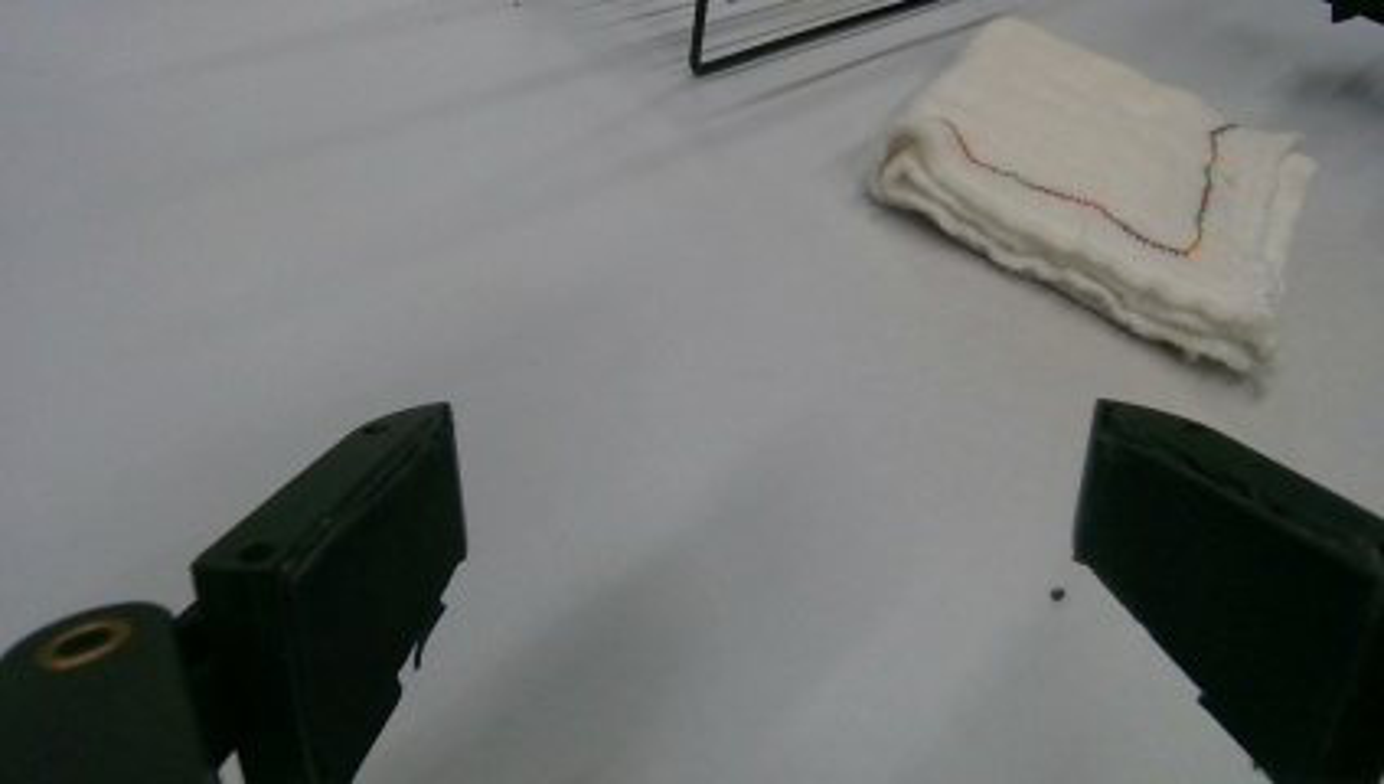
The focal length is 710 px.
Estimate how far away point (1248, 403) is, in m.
0.209
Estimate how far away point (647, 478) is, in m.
0.167
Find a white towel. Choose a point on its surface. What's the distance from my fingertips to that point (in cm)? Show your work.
Where the fingertips would meet: pixel (753, 439), depth ≈ 11.4 cm
White towel: pixel (1069, 164), depth ≈ 24.8 cm
Forward = object depth − fingertip depth = 24.8 − 11.4 = 13.4 cm
Right of the fingertips ≈ 12.3 cm
Down from the fingertips ≈ -8.7 cm
Total distance = √(forward² + right² + down²) = √(13.4² + 12.3² + (-8.7)²) = 20.2 cm
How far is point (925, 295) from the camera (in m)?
0.220
